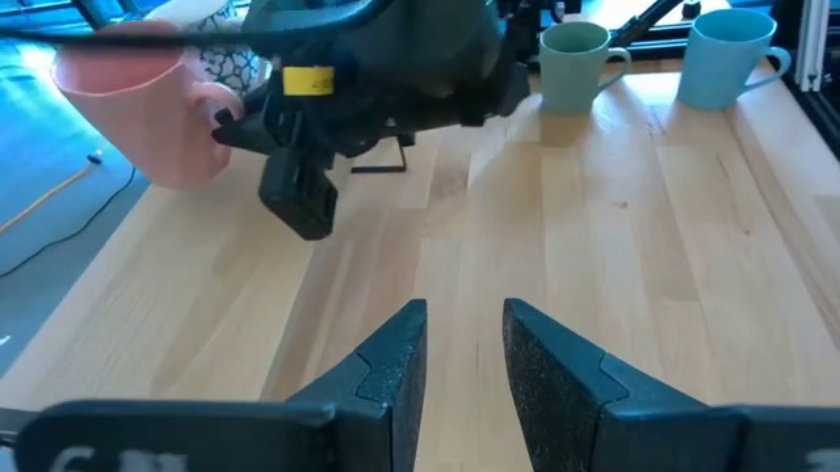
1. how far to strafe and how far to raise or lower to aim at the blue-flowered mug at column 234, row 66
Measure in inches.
Left 7.4 inches / up 2.9 inches
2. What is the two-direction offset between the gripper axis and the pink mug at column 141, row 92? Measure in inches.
Left 7.5 inches / up 2.1 inches
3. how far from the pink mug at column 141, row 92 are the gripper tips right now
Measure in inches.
10.7 inches
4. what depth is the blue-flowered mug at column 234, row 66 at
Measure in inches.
15.4 inches
